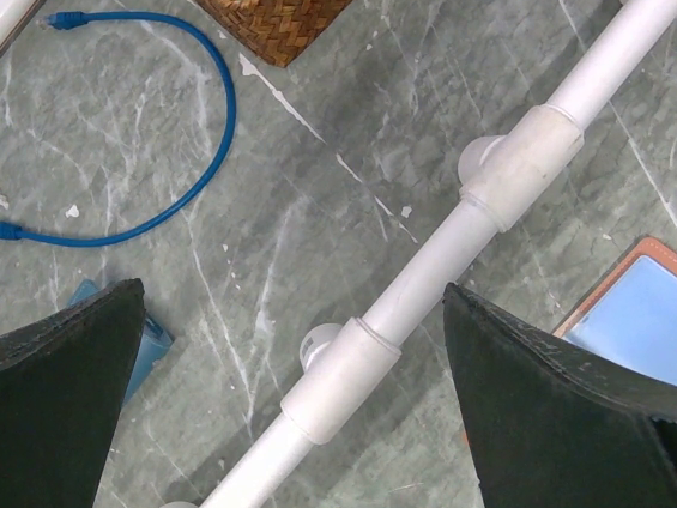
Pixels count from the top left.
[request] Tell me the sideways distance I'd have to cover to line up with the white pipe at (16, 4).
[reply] 9.8 in left
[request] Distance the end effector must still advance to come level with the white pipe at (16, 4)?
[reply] 13.4 in
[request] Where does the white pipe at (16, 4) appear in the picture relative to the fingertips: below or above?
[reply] above
